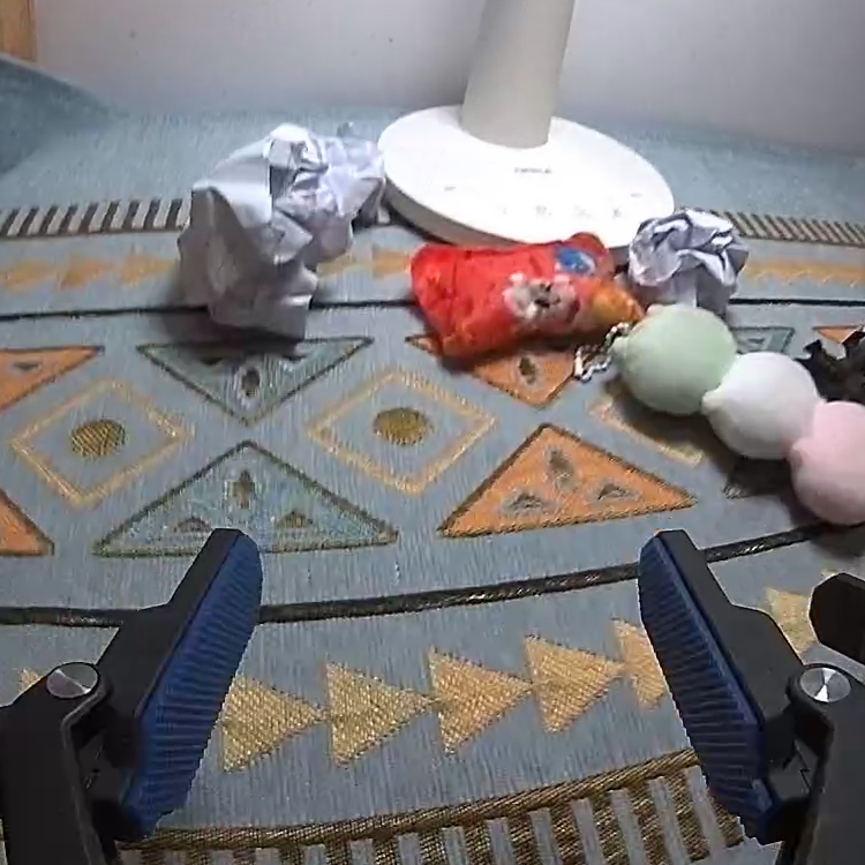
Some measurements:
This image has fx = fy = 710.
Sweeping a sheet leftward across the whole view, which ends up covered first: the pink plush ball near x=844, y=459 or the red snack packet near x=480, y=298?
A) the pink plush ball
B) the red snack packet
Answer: A)
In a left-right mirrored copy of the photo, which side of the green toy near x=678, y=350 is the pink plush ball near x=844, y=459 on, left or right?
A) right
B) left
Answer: B)
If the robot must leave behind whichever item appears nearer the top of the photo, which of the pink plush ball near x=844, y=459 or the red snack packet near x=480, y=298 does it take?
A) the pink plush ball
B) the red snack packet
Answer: A)
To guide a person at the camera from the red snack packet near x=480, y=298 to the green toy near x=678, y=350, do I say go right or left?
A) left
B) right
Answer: B)
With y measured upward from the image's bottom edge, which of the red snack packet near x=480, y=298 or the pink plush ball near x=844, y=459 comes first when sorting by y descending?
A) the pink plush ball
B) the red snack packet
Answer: B)
